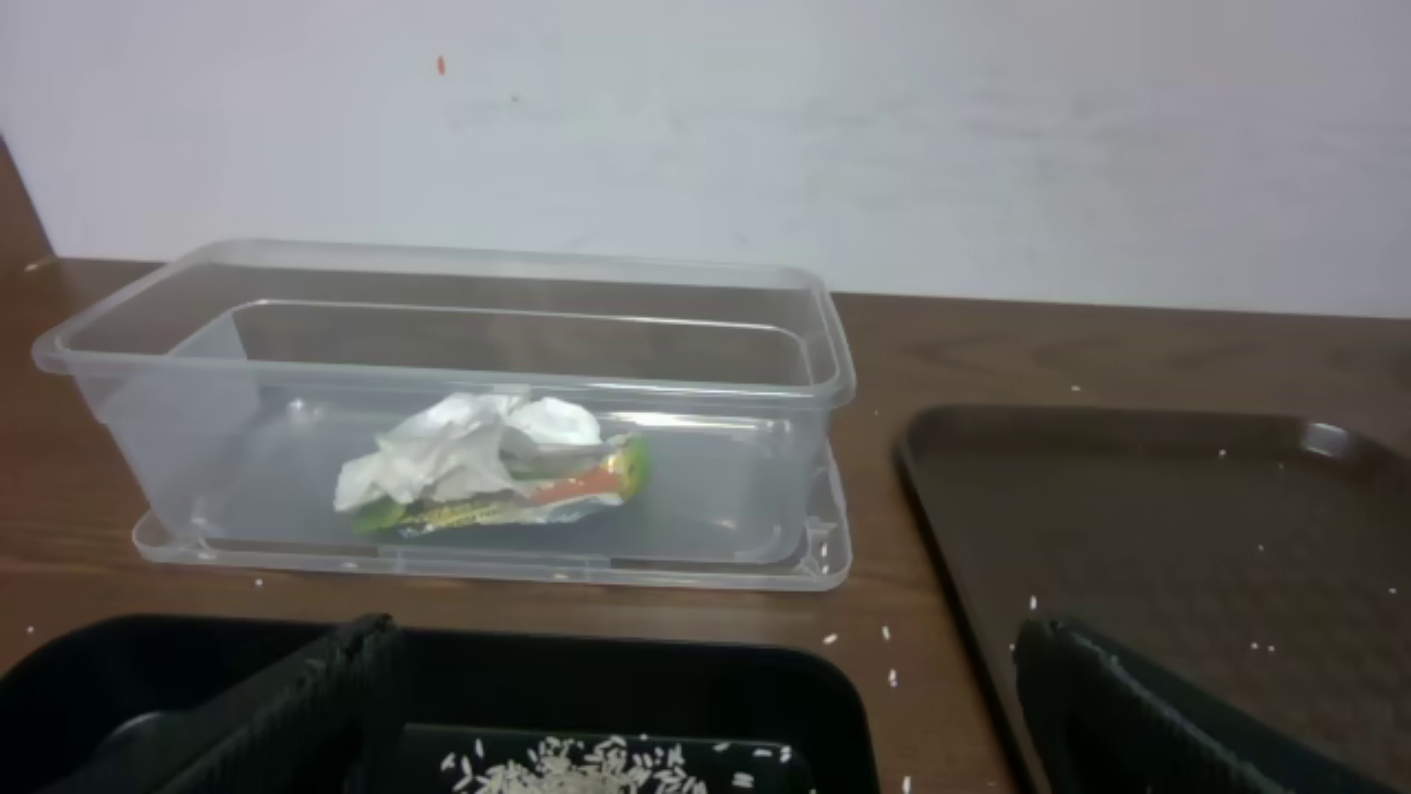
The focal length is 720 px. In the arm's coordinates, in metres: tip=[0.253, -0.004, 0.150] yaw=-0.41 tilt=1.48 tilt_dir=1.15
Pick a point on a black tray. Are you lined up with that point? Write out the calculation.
Black tray: at (1198, 530)
Spot straight below the gripper: below the image
Offset right in the image ≈ 0.262 m
Offset up in the image ≈ 0.213 m
Image right, in the arm's axes = (cos(yaw), sin(yaw)) = (cos(-0.41), sin(-0.41)) = (0.917, -0.399)
Image up, in the arm's axes = (-sin(yaw), cos(yaw)) = (0.399, 0.917)
Move = offset right * image right + offset up * image up = 0.262 * (0.917, -0.399) + 0.213 * (0.399, 0.917) = (0.325, 0.091) m
Goal = tip + move = (0.253, -0.004) + (0.325, 0.091) = (0.578, 0.087) m
Length of the move = sqrt(0.325^2 + 0.091^2) = 0.337 m
Lined up (within 0.02 m)? 0.337 >= 0.02, so no
